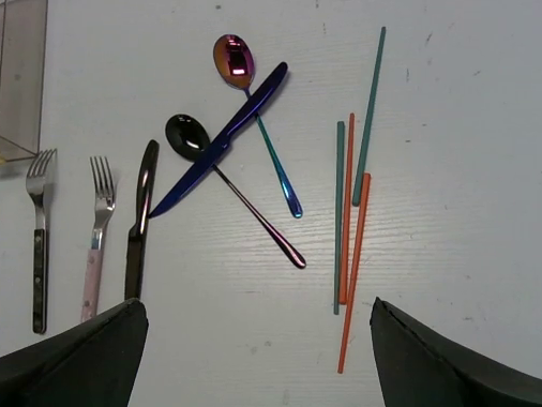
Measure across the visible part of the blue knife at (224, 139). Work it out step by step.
Actual span: about 20.1 cm
Endpoints: (160, 214), (287, 67)
Apparent span = sqrt((287 - 160)^2 + (214 - 67)^2) = 194 px
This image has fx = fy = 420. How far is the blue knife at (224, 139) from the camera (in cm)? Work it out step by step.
Depth = focal length * actual span / apparent span = 420 * 20.1 / 194 = 43.5 cm
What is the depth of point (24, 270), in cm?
47.2
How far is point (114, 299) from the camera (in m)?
0.44
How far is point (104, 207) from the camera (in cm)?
45.9
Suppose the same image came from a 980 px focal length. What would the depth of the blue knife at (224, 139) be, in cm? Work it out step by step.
Depth = focal length * actual span / apparent span = 980 * 20.1 / 194 = 101.5 cm
